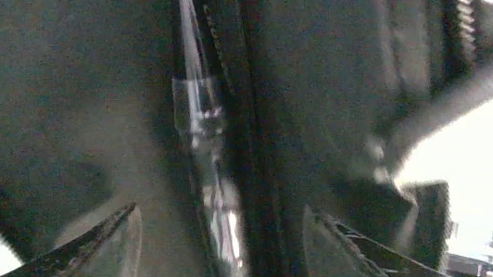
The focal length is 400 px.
how far from the thin shiny rod at (209, 162) are the gripper tips right now
[cm]
approx. 2.2 cm
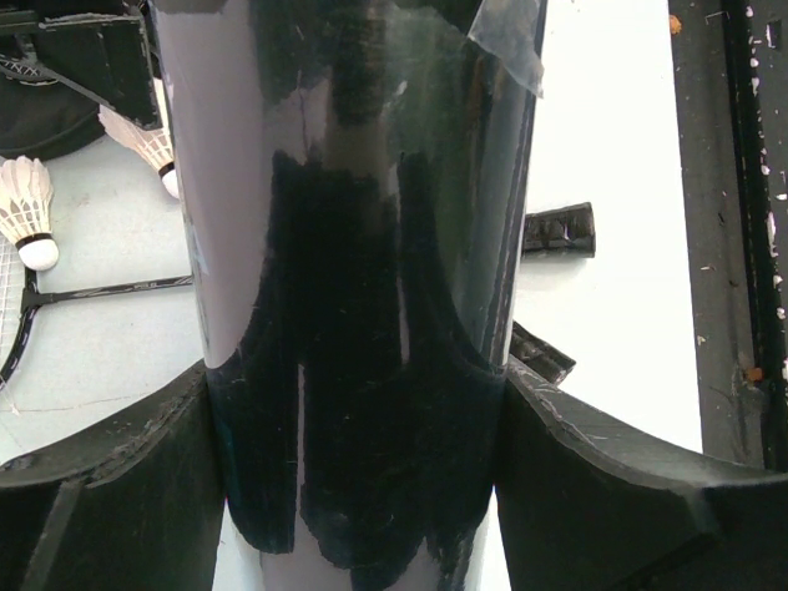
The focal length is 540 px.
how far from the long black tube at (360, 217) are the gripper tips right now
[cm]
approx. 7.7 cm
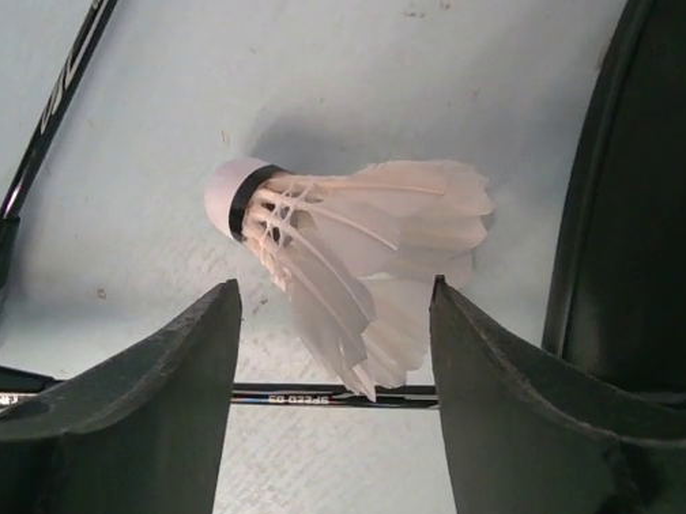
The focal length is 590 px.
how far from the shuttlecock at (357, 242) are the gripper tips right now
[cm]
approx. 1.5 cm
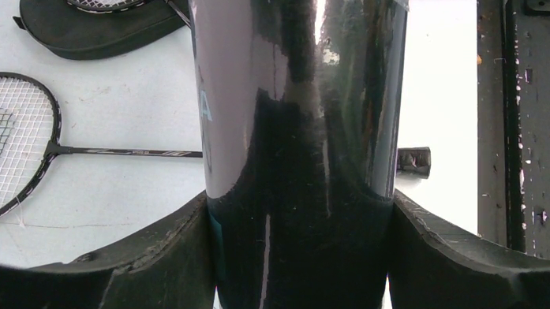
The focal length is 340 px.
how far from the bag at (90, 35) are the gripper tips right now
[cm]
approx. 41.4 cm
